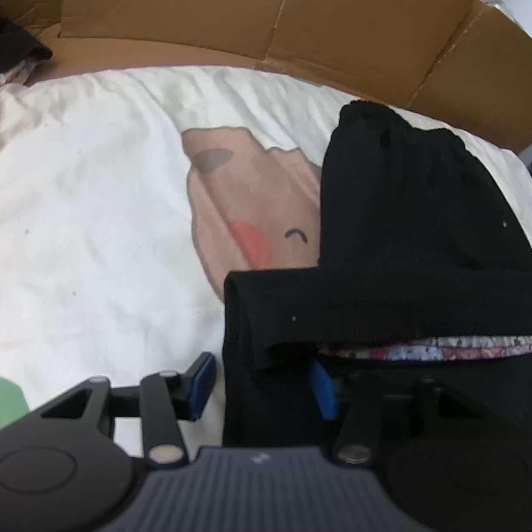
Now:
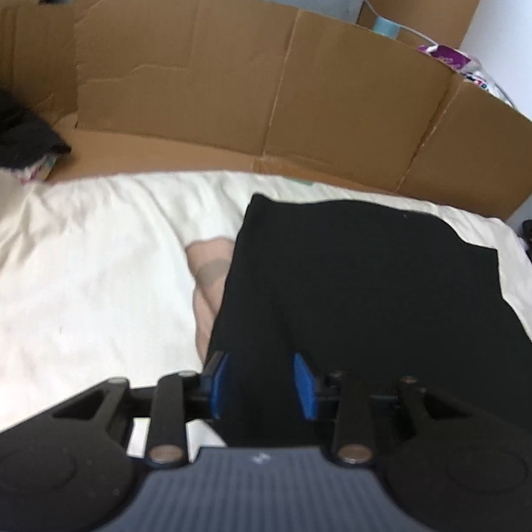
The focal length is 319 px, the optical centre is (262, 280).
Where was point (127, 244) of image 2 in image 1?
[112, 131]
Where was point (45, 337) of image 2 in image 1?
[9, 240]
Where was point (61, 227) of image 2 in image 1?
[36, 122]
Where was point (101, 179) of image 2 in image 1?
[85, 74]
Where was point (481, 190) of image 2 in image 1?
[495, 118]
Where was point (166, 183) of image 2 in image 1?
[159, 73]
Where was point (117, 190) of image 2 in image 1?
[103, 81]
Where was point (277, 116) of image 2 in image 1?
[284, 18]
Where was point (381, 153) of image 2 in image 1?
[395, 66]
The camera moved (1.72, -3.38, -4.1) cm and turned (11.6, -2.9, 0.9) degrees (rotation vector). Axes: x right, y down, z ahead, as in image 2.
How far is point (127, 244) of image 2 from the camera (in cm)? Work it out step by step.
In image 1: (112, 131)
Lens distortion: too large to triangulate
Depth ≈ 26.3 cm
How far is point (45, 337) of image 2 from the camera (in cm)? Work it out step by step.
In image 1: (9, 240)
Lens distortion: too large to triangulate
Depth ≈ 19.9 cm
